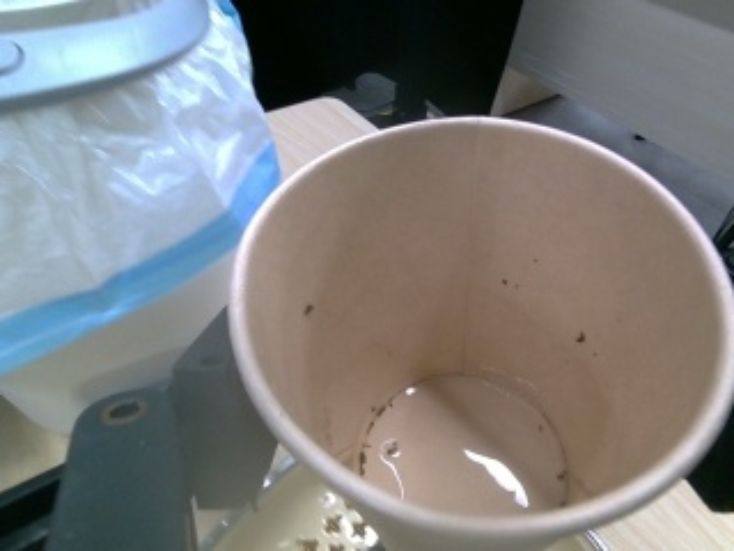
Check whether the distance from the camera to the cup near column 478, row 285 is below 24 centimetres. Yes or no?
Yes

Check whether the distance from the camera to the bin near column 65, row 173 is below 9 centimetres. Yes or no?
No

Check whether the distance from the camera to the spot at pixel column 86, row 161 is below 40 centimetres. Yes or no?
Yes

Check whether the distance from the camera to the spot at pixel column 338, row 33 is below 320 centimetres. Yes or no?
Yes

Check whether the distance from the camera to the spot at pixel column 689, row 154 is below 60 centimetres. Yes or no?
No

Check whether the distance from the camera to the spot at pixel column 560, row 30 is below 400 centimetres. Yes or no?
Yes

